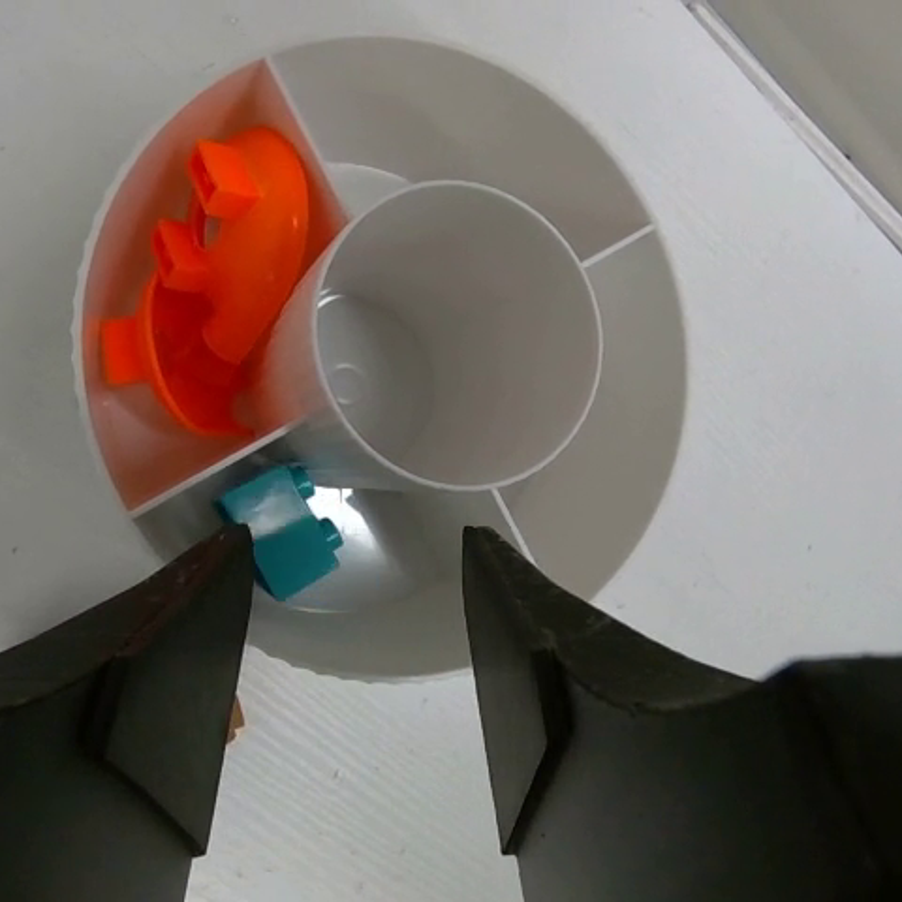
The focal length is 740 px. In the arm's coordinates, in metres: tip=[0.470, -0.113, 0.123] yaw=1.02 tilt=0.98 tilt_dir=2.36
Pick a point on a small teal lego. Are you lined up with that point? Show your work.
Small teal lego: pixel (297, 544)
Spot straight below the gripper: (309, 533)
Error right in the image ≈ -0.003 m
Error up in the image ≈ -0.002 m
Image right, in the arm's axes = (cos(yaw), sin(yaw)) = (cos(1.02), sin(1.02)) = (0.523, 0.852)
Image up, in the arm's axes = (-sin(yaw), cos(yaw)) = (-0.852, 0.523)
Move = error right × image right + error up × image up = -0.003 × (0.523, 0.852) + (-0.002) × (-0.852, 0.523) = (0.000, -0.004) m
Goal = tip + move = (0.470, -0.113) + (0.000, -0.004) = (0.470, -0.117) m
Length of the move = √(0.000² + (-0.004)²) = 0.004 m
Lined up (within 0.02 m)? 0.004 < 0.02, so yes
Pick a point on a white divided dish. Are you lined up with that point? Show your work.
White divided dish: pixel (382, 113)
Spot straight below the gripper: (309, 533)
Error right in the image ≈ 0.016 m
Error up in the image ≈ 0.106 m
Image right, in the arm's axes = (cos(yaw), sin(yaw)) = (cos(1.02), sin(1.02)) = (0.523, 0.852)
Image up, in the arm's axes = (-sin(yaw), cos(yaw)) = (-0.852, 0.523)
Move = error right × image right + error up × image up = 0.016 × (0.523, 0.852) + 0.106 × (-0.852, 0.523) = (-0.082, 0.069) m
Goal = tip + move = (0.470, -0.113) + (-0.082, 0.069) = (0.388, -0.044) m
Length of the move = √((-0.082)² + 0.069²) = 0.107 m
Lined up (within 0.02 m)? 0.107 ≥ 0.02, so no
